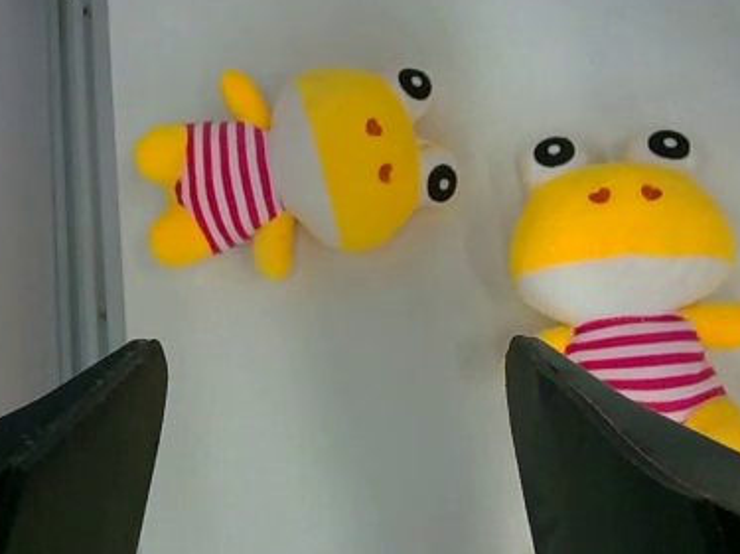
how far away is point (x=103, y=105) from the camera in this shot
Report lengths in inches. 24.0 in.
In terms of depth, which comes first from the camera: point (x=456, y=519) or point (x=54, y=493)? Point (x=54, y=493).
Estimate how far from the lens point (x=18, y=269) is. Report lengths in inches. 22.2 in.
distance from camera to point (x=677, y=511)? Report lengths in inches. 3.0 in.
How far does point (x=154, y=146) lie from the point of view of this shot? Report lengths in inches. 19.3 in.
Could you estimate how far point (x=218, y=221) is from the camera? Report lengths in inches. 19.5 in.
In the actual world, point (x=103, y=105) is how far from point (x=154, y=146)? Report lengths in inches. 5.9 in.
